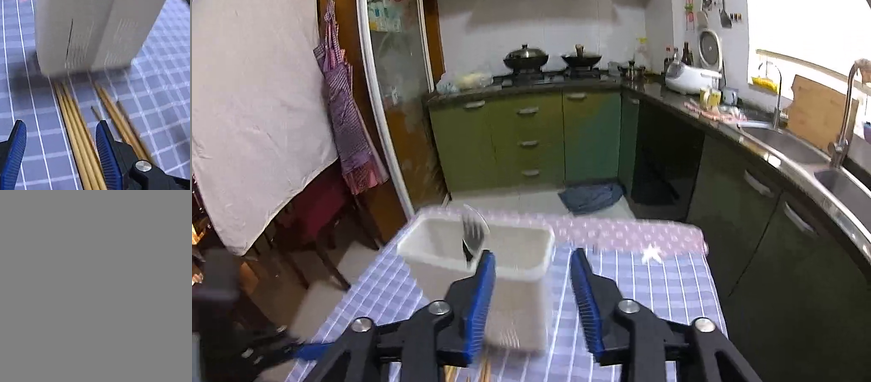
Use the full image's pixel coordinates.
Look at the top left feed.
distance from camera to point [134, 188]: 76 millimeters.
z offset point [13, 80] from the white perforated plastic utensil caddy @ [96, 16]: 59 millimeters.
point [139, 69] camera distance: 308 millimeters.
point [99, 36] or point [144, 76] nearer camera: Point [99, 36].
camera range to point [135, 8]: 200 millimeters.
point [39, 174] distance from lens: 205 millimeters.
